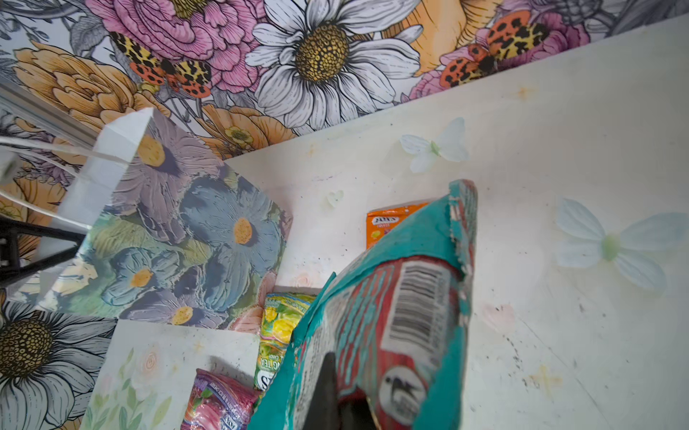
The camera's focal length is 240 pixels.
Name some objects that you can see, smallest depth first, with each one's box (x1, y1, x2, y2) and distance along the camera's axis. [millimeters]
1. floral box: [38, 109, 291, 329], 272 mm
2. pink candy bag: [181, 369, 260, 430], 360 mm
3. yellow candy bag: [254, 293, 315, 391], 368 mm
4. orange candy box: [366, 201, 431, 249], 373 mm

